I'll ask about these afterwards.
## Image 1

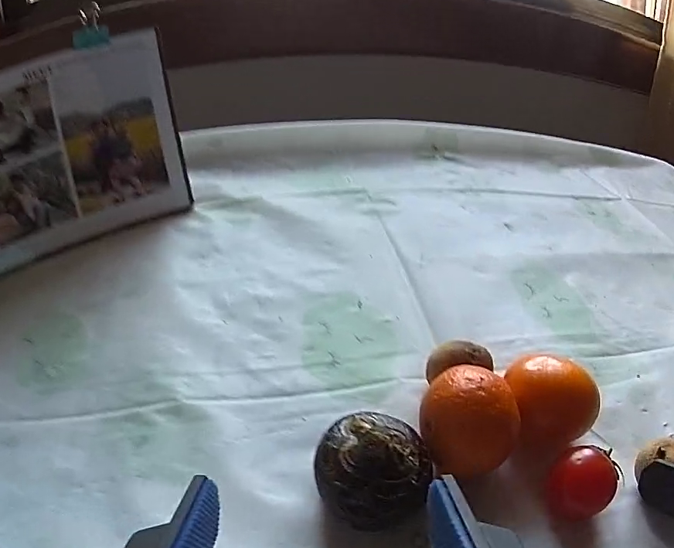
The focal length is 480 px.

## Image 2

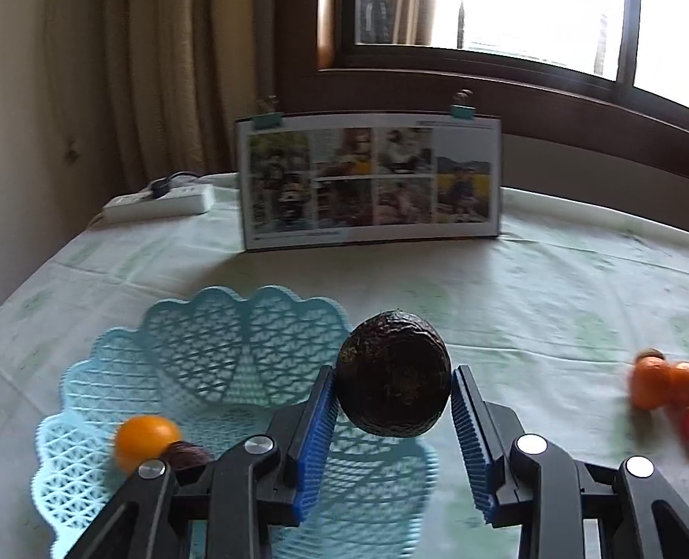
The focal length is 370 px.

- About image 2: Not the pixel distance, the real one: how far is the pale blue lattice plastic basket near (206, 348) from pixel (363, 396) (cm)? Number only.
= 16.8
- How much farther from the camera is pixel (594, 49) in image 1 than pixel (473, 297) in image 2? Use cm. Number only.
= 38.2
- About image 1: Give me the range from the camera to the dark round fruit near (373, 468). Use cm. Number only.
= 14.1
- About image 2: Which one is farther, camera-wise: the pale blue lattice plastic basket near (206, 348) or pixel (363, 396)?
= pale blue lattice plastic basket near (206, 348)
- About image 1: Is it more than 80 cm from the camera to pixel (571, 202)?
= No.
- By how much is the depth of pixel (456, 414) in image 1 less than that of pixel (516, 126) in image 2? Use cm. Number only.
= 51.7
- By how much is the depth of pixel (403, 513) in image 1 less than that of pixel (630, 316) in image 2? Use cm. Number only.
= 13.8
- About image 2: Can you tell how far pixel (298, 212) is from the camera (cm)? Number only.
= 38.9
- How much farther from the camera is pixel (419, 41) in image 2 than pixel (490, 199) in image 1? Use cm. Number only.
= 43.4
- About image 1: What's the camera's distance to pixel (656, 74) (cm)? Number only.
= 70.0
